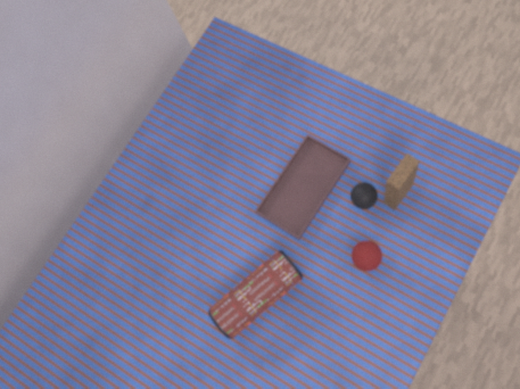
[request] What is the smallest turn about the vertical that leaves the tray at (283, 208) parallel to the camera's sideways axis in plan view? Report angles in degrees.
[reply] 56
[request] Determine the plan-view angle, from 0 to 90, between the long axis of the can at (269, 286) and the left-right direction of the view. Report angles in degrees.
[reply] 39
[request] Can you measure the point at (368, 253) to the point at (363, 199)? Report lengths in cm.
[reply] 7.8
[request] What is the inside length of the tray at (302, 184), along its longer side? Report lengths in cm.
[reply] 13.9
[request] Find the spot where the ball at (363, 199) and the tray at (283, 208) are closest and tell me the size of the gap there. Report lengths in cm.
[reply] 2.9
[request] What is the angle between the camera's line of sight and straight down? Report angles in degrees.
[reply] 20
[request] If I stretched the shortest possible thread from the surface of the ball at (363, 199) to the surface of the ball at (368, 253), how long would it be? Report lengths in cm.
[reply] 4.7
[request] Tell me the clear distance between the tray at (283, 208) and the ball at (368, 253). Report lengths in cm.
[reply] 7.6
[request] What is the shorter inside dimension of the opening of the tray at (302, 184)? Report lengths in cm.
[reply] 7.3
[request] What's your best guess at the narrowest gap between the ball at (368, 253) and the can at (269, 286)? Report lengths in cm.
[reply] 7.1
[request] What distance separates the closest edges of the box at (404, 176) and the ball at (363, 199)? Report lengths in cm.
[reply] 0.9
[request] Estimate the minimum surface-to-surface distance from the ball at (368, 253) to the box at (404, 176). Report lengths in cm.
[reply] 6.0
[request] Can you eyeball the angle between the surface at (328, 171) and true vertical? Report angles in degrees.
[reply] 90
